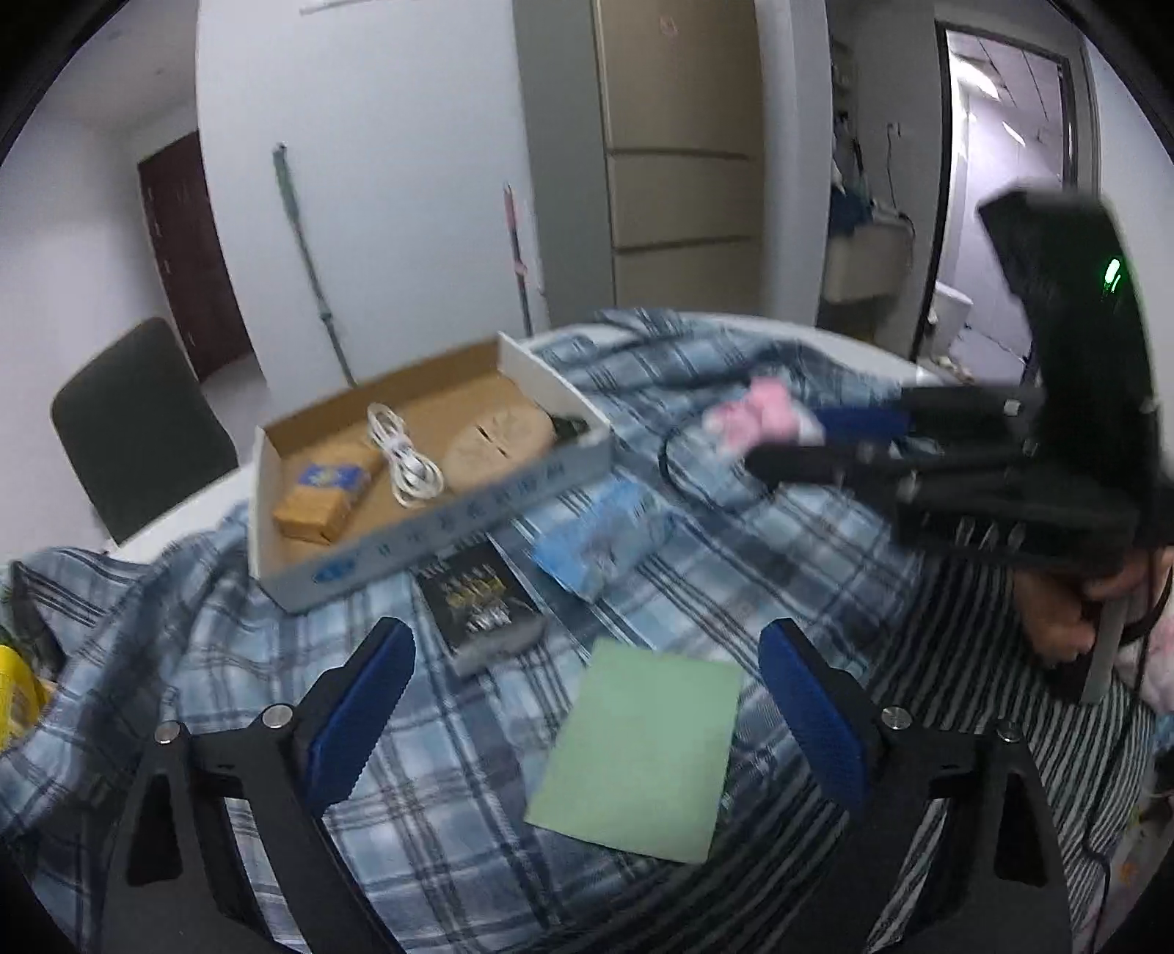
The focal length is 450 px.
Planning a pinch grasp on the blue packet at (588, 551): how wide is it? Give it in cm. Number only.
3.9
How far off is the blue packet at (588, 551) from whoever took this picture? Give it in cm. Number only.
22.3
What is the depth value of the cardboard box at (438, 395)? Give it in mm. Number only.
396
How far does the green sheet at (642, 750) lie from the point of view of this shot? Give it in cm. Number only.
16.1
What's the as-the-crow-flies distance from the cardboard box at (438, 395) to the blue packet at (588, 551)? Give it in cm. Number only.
25.2
